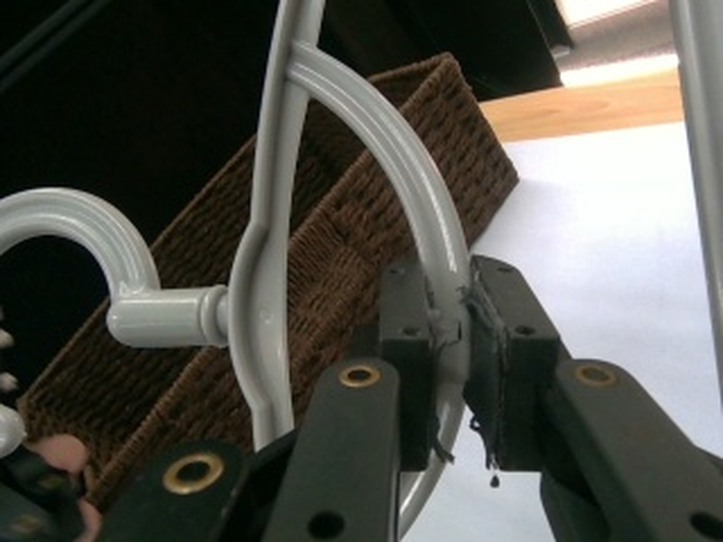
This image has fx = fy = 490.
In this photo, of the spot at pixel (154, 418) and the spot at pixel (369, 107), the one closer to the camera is the spot at pixel (369, 107).
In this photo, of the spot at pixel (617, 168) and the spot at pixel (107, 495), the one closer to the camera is the spot at pixel (107, 495).
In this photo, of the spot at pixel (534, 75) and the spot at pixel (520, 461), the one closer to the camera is the spot at pixel (520, 461).
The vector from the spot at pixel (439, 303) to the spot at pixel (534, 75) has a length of 135.0 centimeters.
